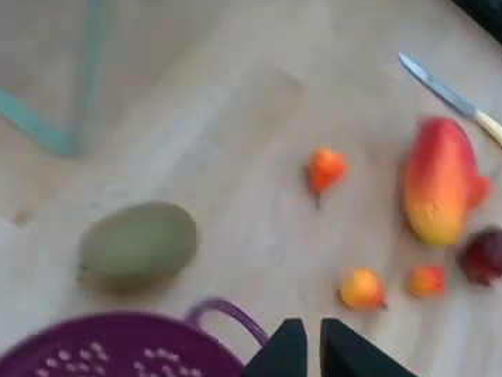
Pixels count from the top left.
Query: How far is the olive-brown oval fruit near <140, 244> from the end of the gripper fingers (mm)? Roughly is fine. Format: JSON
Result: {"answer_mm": 173}
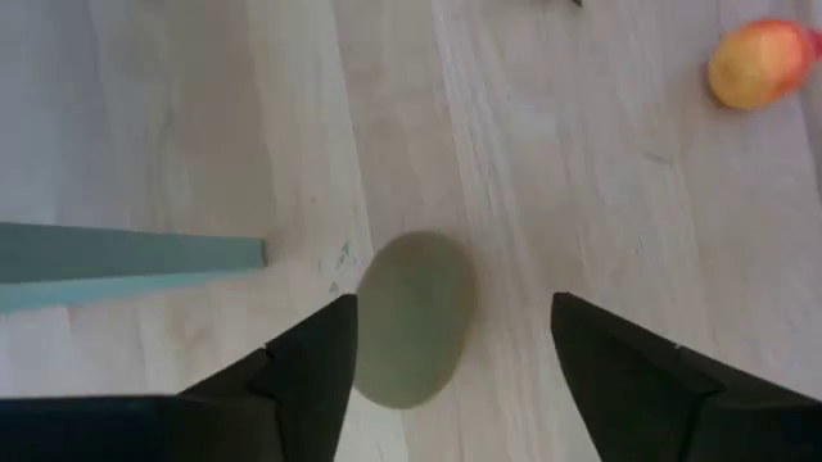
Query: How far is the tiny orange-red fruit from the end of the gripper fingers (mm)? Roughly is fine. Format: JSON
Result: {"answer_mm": 143}
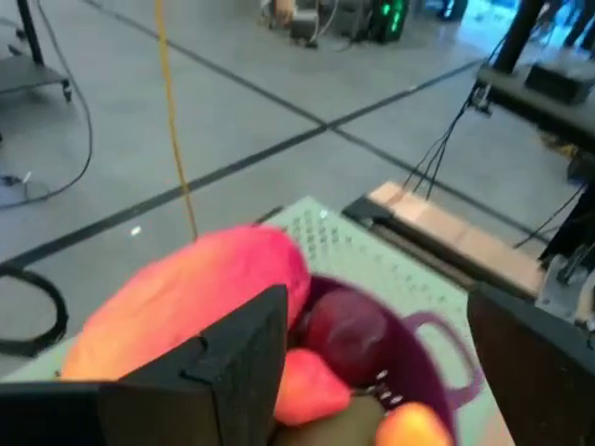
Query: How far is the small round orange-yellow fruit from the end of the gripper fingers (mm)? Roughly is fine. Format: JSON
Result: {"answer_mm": 85}
